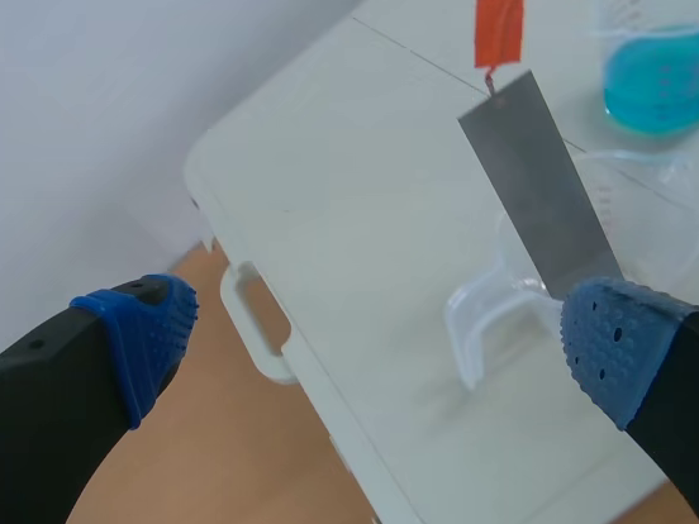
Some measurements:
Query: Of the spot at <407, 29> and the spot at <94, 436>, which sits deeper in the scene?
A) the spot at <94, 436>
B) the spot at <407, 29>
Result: B
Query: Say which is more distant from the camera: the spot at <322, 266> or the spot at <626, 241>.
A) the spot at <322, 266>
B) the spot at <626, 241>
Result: A
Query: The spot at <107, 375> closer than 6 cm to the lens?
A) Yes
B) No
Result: B
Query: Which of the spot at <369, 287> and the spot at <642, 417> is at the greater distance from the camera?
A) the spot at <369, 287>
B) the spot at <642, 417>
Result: A
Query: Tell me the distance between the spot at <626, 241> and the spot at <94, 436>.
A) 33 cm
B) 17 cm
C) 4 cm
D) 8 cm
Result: A
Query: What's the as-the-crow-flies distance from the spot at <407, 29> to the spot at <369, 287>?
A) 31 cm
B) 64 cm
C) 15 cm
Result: A
